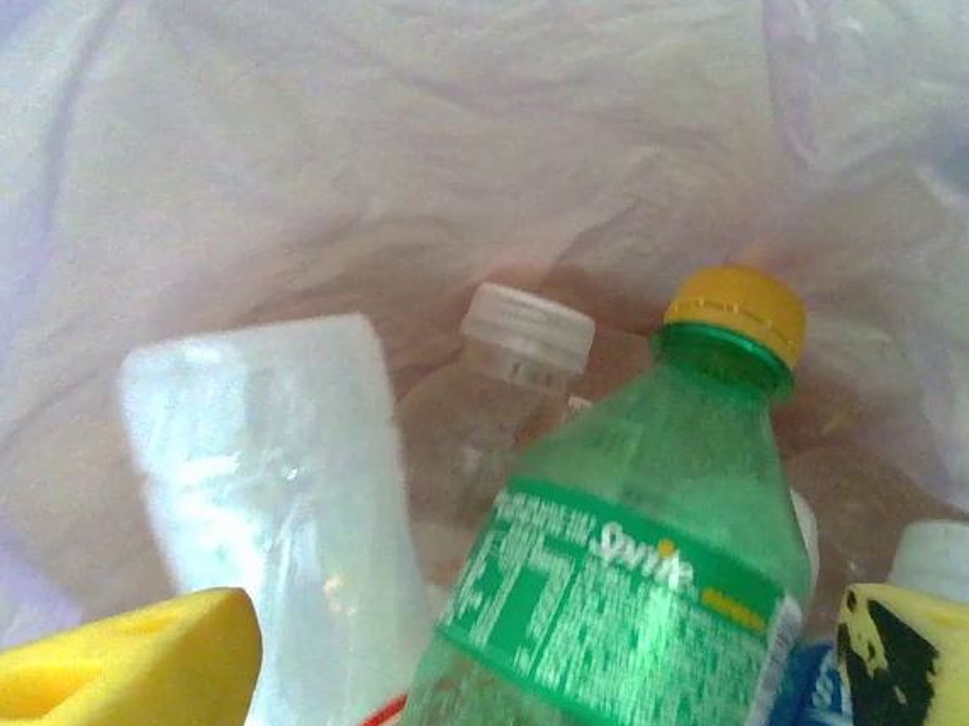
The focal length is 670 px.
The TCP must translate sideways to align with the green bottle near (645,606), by 15 mm right.
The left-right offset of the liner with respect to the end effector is 5 mm left.
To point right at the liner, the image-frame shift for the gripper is up.
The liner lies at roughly 105 mm from the camera.
